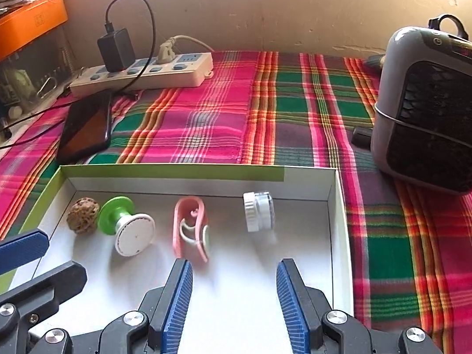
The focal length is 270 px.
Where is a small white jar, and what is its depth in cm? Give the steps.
Position in the image: (257, 211)
Endpoints: (257, 192), (261, 231)
Size in pixels = √((261 − 257)² + (231 − 192)²) = 39 px
True size ≈ 2.5 cm
Depth = focal length × true size / size in pixels = 270 × 2.5 / 39 = 17.3 cm
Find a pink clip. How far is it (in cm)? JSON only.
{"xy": [191, 227], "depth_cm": 18.5}
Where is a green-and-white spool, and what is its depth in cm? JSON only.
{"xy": [123, 224], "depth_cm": 16.6}
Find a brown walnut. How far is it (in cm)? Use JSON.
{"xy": [83, 214], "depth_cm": 18.9}
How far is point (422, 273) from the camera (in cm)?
15.3
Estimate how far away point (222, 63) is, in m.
0.403
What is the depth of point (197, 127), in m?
0.280
